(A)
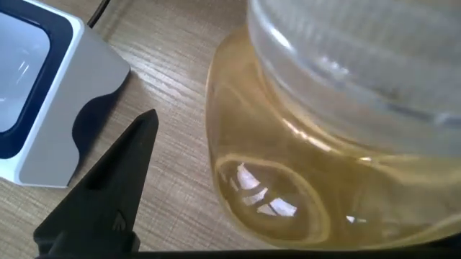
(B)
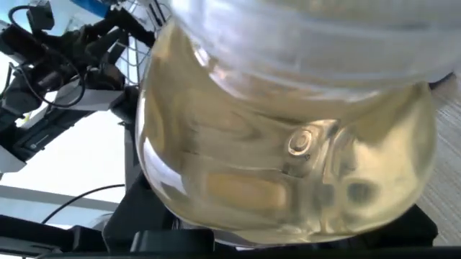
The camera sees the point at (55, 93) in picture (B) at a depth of 19.6 in.
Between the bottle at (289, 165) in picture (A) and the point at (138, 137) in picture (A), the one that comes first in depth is the point at (138, 137) in picture (A).
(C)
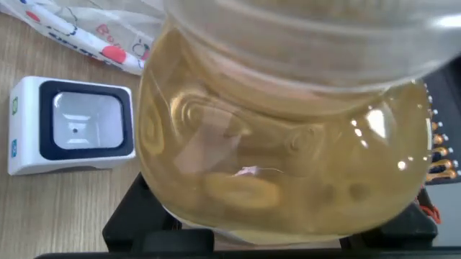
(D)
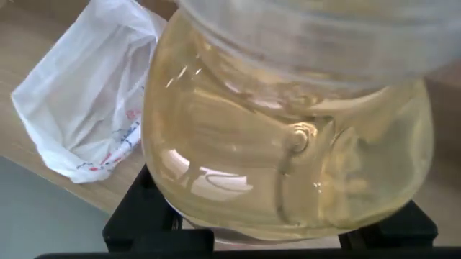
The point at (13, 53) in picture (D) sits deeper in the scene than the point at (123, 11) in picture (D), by 5.6 in.
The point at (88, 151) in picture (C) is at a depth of 9.6 in.
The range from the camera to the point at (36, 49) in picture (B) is 18.2 in.
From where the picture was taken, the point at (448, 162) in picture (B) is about 10.0 in away.
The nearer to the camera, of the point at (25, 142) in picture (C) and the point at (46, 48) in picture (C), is the point at (25, 142) in picture (C).
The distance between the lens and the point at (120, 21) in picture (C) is 14.9 in.
